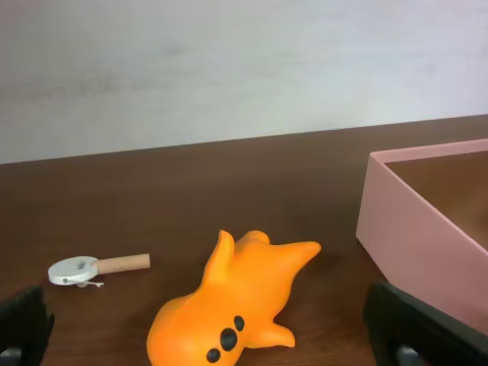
If a robot cleared objects in order of distance from the camera, farthest first, would the orange toy at column 215, row 321 be cleared before the tan wooden handle at column 133, row 262? No
Name the side of the orange toy at column 215, row 321 where the tan wooden handle at column 133, row 262 is, left or right. Left
Seen from the reverse side of a transparent slide of this photo, which side of the tan wooden handle at column 133, row 262 is the orange toy at column 215, row 321 on: left or right? Left
Suppose a laser rangefinder on the camera measures both. Which reflection returns later, the orange toy at column 215, row 321 or the tan wooden handle at column 133, row 262? The tan wooden handle
